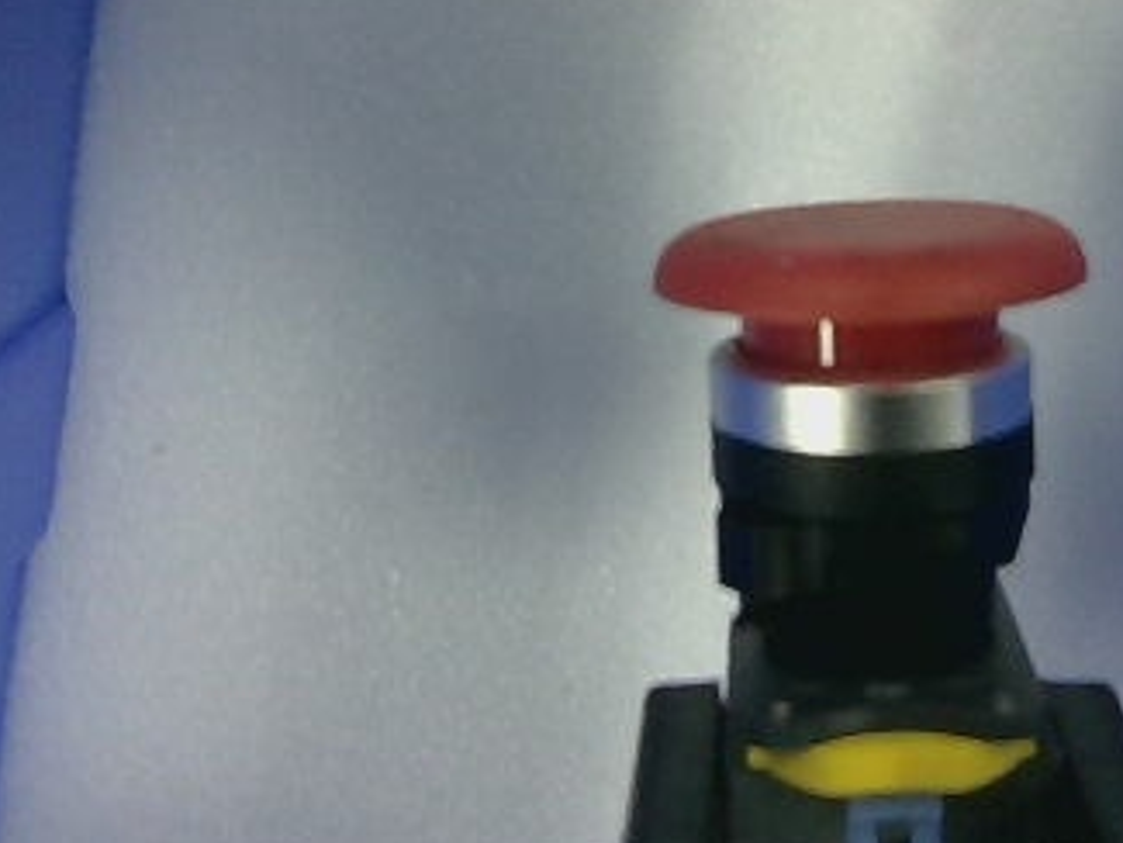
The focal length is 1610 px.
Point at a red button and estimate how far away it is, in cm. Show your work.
Position in the image: (858, 288)
Endpoints: (661, 290), (1059, 290)
Span in the image = 1059 − 661 = 398 px
True span ≈ 3.6 cm
Depth = focal length × true span / span in the image = 1610 × 3.6 / 398 = 14.6 cm
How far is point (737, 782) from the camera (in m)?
0.140
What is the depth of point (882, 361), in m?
0.143
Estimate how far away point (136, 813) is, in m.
0.230
